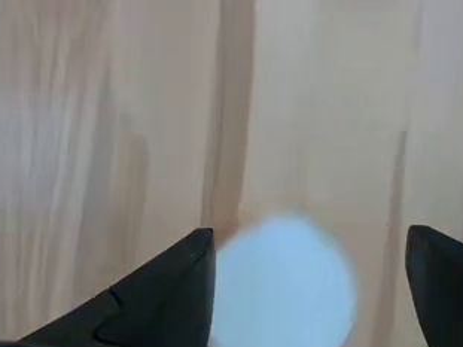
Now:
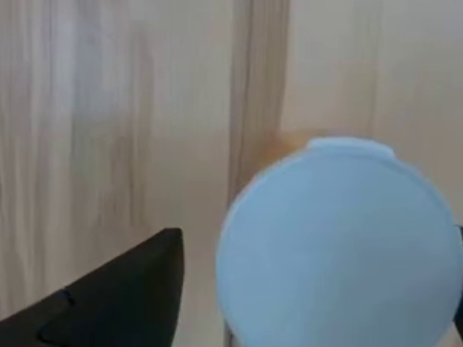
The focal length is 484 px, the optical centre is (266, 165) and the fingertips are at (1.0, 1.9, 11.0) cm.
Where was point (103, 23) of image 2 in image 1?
[114, 136]
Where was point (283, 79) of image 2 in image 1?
[240, 183]
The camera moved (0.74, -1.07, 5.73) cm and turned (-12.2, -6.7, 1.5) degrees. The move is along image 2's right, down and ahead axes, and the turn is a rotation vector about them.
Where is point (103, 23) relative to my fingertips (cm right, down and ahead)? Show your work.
Match in image 1: (114, 136)
Lens distortion: small
Without the rotation = (114, 136) rotated by (12.2, 6.7, -1.5) degrees = (168, 35)
Parallax in x = 168 − 103 = 65 px
Pixels from centre = 168 − 266 = -98 px
Depth = (focal length × move right − pixels from centre × move ahead) / parallax = (484 × 0.74 − (-98) × 5.73) / 65 = (358.16 − (-561.54)) / 65 = 919.7 / 65 = 14.1 cm
Right of the camera = (x − centre x) × depth / focal length = (103 − 266) × 14.1 / 484 = -4.7 cm
Down from the camera = (y − centre y) × depth / focal length = (23 − 165) × 14.1 / 484 = -4.1 cm
Offset = (right, down, depth) − fingertips = (-4.7, -4.1, 14.1) − (1.0, 1.9, 11.0) = (-5.7, -6.0, 3.1) cm
Between the fingers? no
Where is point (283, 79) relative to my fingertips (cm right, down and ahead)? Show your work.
Match in image 1: (240, 183)
Lens distortion: small
Without the rotation = (240, 183) rotated by (12.2, 6.7, -1.5) degrees = (296, 79)
Parallax in x = 296 − 283 = 13 px
Pixels from centre = 296 − 266 = 30 px
Depth = (focal length × move right − pixels from centre × move ahead) / parallax = (484 × 0.74 − 30 × 5.73) / 13 = (358.16 − 171.9) / 13 = 186.26 / 13 = 14.3 cm
Right of the camera = (x − centre x) × depth / focal length = (283 − 266) × 14.3 / 484 = 0.5 cm
Down from the camera = (y − centre y) × depth / focal length = (79 − 165) × 14.3 / 484 = -2.5 cm
Offset = (right, down, depth) − fingertips = (0.5, -2.5, 14.3) − (1.0, 1.9, 11.0) = (-0.5, -4.4, 3.3) cm
Between the fingers? no
